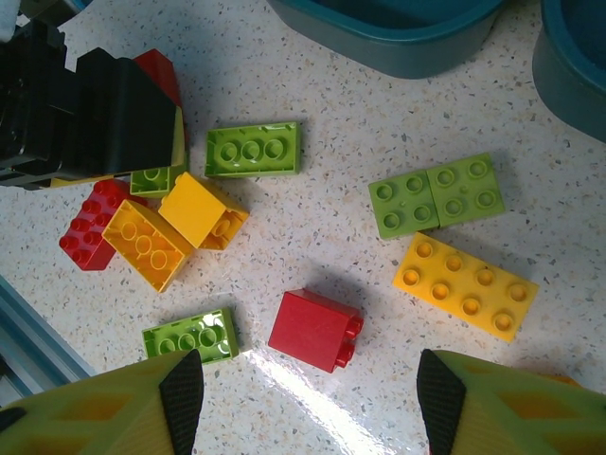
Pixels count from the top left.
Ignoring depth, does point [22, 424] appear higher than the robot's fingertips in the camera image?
no
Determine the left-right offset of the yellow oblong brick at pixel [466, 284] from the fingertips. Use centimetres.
right: 8.0
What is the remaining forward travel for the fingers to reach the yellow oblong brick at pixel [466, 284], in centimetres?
8.7
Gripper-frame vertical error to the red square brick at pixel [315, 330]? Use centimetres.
down: 6.1
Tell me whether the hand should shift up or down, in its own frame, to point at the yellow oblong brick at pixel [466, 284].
down
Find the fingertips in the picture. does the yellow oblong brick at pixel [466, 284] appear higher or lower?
higher
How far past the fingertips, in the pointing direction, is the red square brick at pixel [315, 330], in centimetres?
8.4
